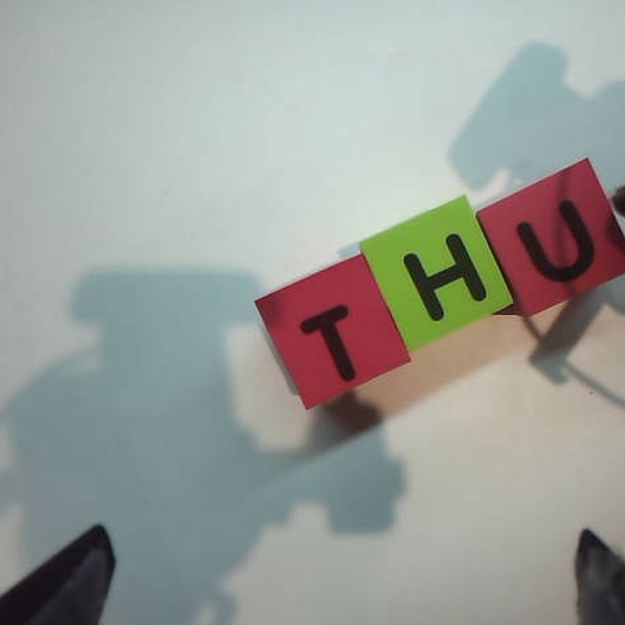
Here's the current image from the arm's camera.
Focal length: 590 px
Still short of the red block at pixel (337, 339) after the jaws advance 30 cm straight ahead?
No
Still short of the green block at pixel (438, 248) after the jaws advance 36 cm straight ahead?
No
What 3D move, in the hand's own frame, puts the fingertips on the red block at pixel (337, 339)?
Left by 1.8 cm, then down by 5.0 cm, then forward by 14.7 cm
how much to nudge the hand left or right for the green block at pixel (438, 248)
Right by 2.4 cm
